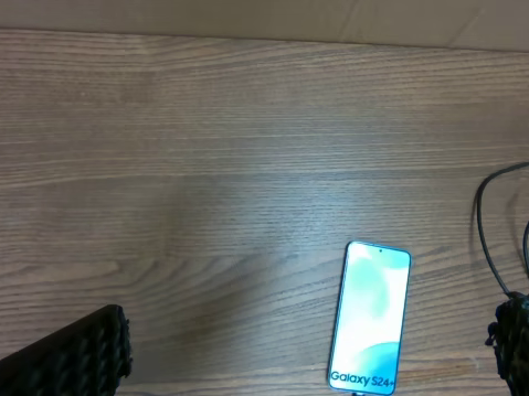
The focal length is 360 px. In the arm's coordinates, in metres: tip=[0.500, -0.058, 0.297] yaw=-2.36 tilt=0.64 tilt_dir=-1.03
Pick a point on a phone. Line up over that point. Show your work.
Phone: pixel (363, 363)
Spot straight below the gripper: (250, 274)
Offset right in the image ≈ 0.123 m
Offset up in the image ≈ -0.093 m
Image right, in the arm's axes = (cos(yaw), sin(yaw)) = (cos(-2.36), sin(-2.36)) = (-0.710, -0.704)
Image up, in the arm's axes = (-sin(yaw), cos(yaw)) = (0.704, -0.710)
Move = offset right * image right + offset up * image up = 0.123 * (-0.710, -0.704) + (-0.093) * (0.704, -0.710) = (-0.153, -0.021) m
New position = tip + move = (0.500, -0.058) + (-0.153, -0.021) = (0.347, -0.079) m
Length of the move = sqrt((-0.153)^2 + (-0.021)^2) = 0.154 m
Lined up already (within 0.02 m)? 0.154 >= 0.02, so no
